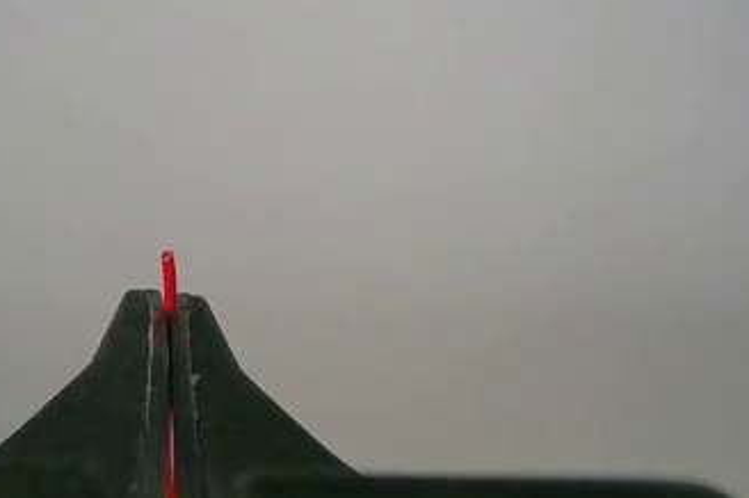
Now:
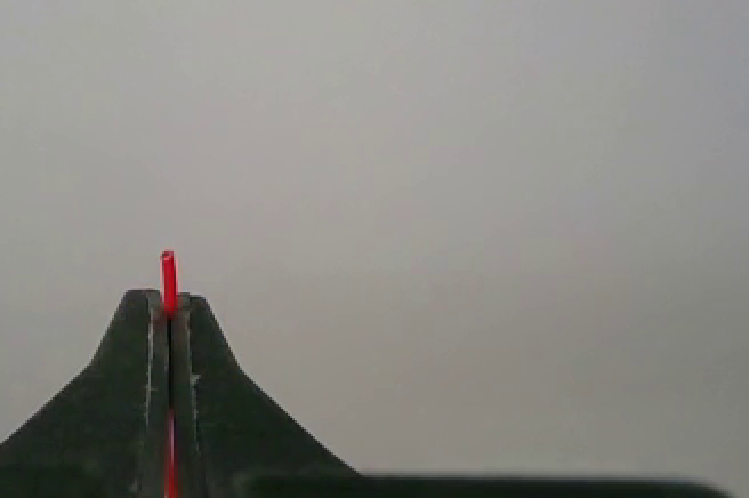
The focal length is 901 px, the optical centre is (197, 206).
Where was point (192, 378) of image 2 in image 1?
on the gripper
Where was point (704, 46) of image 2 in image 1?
out of view
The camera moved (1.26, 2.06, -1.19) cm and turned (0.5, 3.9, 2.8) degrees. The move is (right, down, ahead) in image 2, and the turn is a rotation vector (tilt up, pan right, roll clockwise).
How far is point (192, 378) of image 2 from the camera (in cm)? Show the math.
Same point in image 1: it moves with the camera, so can't triangulate
Depth ≈ 10.6 cm
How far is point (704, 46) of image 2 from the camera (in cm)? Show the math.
Same point in image 1: out of view, so can't triangulate
Depth ≈ 59.9 cm
